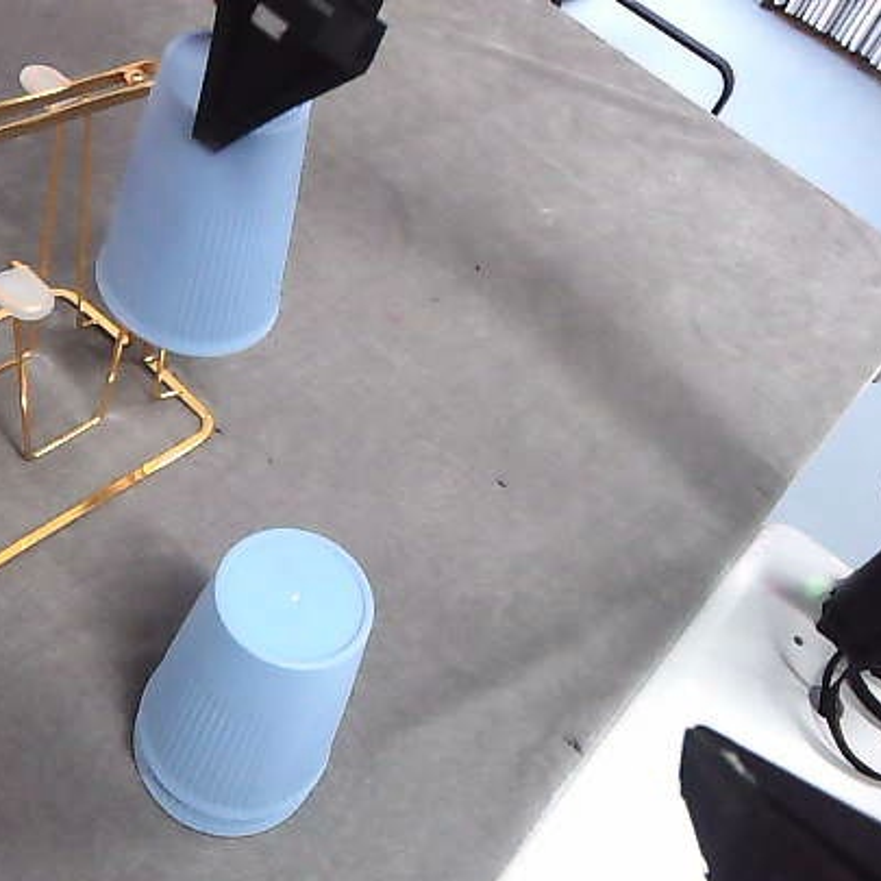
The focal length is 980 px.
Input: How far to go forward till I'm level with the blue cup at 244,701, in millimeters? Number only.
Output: 193
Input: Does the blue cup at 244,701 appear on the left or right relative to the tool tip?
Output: left
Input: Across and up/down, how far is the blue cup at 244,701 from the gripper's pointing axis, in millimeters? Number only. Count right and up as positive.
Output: [-26, -107]
